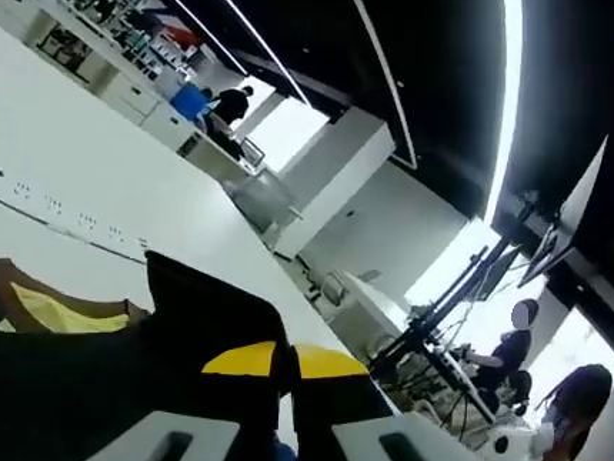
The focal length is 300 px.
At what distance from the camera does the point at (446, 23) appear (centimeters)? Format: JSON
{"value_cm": 195.4}
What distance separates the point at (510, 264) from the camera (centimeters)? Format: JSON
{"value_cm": 125.9}
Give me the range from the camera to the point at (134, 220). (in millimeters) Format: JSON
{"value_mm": 357}
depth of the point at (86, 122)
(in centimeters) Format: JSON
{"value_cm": 44.2}
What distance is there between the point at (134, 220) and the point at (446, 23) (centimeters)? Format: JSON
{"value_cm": 280.0}
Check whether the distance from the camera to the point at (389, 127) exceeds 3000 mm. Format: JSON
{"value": true}
